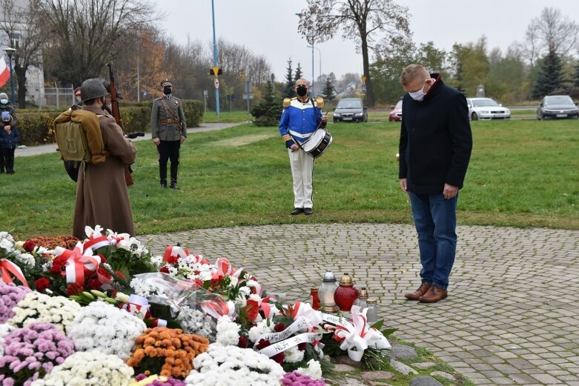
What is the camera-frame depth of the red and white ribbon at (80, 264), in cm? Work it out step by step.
Edge pixels: (55, 258), (100, 258)
Physical size across the line of sight ≈ 26.9 cm
Size in the image = 100 − 55 = 45 px
Focal length ≈ 660 px
Depth = focal length × physical size / size in the image = 660 × 26.9 / 45 = 394.5 cm
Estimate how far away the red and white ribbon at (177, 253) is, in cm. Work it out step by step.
Edge pixels: (163, 254), (189, 254)
Physical size across the line of sight ≈ 19.5 cm
Size in the image = 189 − 163 = 26 px
Depth = focal length × physical size / size in the image = 660 × 19.5 / 26 = 495.0 cm
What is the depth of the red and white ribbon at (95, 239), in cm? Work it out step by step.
Edge pixels: (83, 243), (110, 243)
Physical size across the line of sight ≈ 18.4 cm
Size in the image = 110 − 83 = 27 px
Depth = focal length × physical size / size in the image = 660 × 18.4 / 27 = 449.8 cm
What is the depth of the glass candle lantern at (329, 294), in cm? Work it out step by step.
Edge pixels: (328, 270), (328, 312)
Physical size across the line of sight ≈ 32.8 cm
Size in the image = 312 − 270 = 42 px
Depth = focal length × physical size / size in the image = 660 × 32.8 / 42 = 515.4 cm
